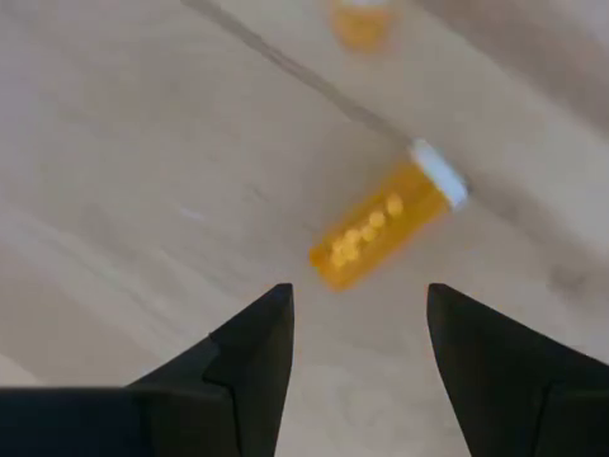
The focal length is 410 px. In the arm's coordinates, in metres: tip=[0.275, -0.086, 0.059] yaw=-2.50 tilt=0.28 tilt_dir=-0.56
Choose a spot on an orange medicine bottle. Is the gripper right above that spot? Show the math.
Orange medicine bottle: at (385, 229)
Spot straight below the gripper: (365, 271)
Error right in the image ≈ 0.007 m
Error up in the image ≈ 0.016 m
Image right, in the arm's axes = (cos(yaw), sin(yaw)) = (cos(-2.50), sin(-2.50)) = (-0.801, -0.598)
Image up, in the arm's axes = (-sin(yaw), cos(yaw)) = (0.598, -0.801)
Move = error right × image right + error up × image up = 0.007 × (-0.801, -0.598) + 0.016 × (0.598, -0.801) = (0.004, -0.017) m
Goal = tip + move = (0.275, -0.086) + (0.004, -0.017) = (0.279, -0.103) m
Distance to move = √(0.004² + (-0.017)²) = 0.017 m
Lined up (within 0.02 m)? 0.017 < 0.02, so yes
